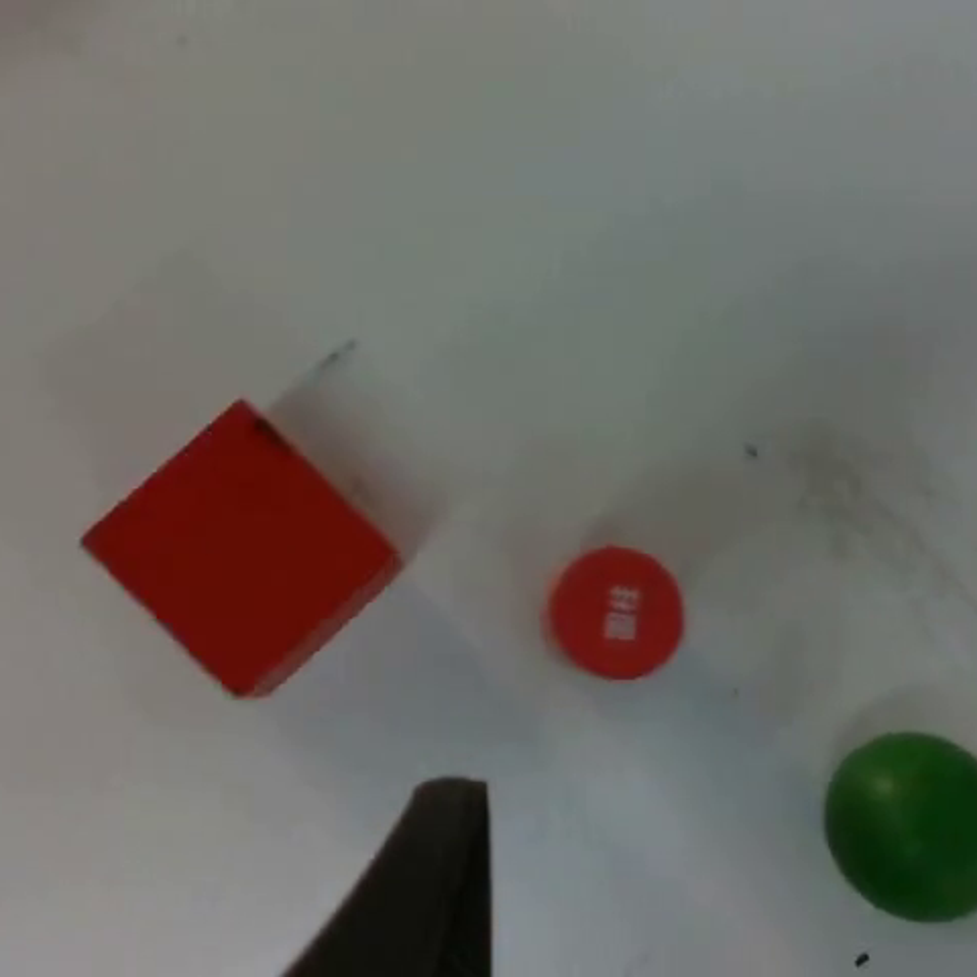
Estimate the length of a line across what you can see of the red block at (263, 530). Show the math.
Real size ≈ 4.5 cm
Edges: (166, 628), (320, 474)
Size in the image = √((320 - 166)² + (628 - 474)²) = 218 px
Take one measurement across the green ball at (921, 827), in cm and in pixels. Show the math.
Real size ≈ 4.3 cm
Edges: (921, 733), (921, 921)
Size in the image = 921 - 733 = 188 px
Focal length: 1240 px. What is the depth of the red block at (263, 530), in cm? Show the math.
Distance = focal length × real size / size in the image = 1240 × 4.5 / 218 = 25.6 cm
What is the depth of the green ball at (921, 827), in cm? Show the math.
Distance = focal length × real size / size in the image = 1240 × 4.3 / 188 = 28.4 cm
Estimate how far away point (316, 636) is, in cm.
27.4
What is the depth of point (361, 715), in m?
0.311
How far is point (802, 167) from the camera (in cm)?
34.0
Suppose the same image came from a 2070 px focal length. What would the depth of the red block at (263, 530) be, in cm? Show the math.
Distance = focal length × real size / size in the image = 2070 × 4.5 / 218 = 42.7 cm
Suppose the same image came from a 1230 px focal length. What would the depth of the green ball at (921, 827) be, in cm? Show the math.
Distance = focal length × real size / size in the image = 1230 × 4.3 / 188 = 28.1 cm
